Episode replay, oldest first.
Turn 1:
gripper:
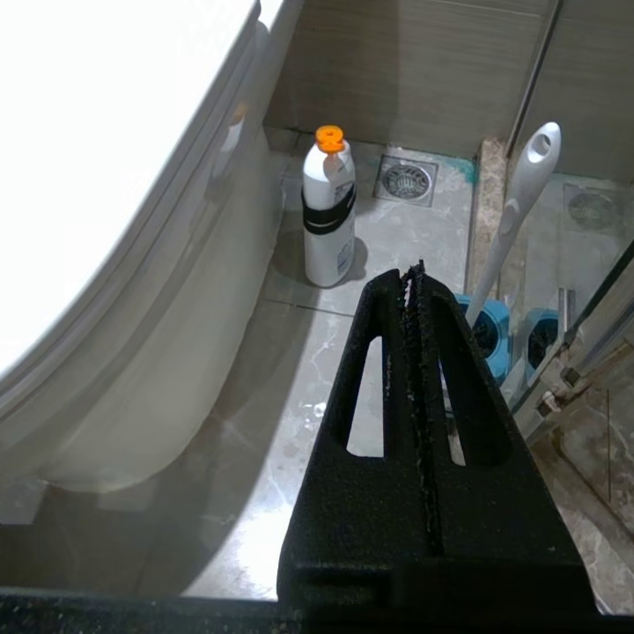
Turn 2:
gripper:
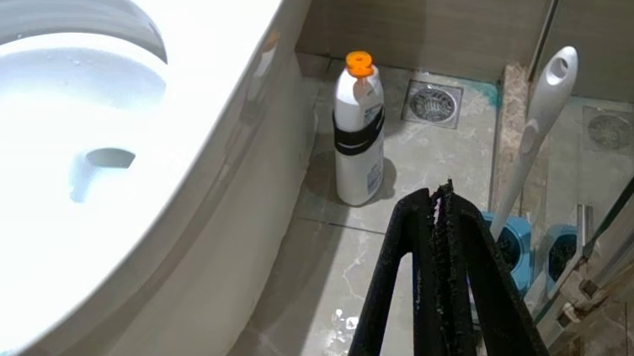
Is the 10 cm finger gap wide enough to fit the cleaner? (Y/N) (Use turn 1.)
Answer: Y.
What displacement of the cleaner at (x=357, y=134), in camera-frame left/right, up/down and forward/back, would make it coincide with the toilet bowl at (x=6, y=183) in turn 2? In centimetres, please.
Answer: 36 cm left, 8 cm down, 15 cm back.
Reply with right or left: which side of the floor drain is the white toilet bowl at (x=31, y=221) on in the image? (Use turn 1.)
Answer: Left.
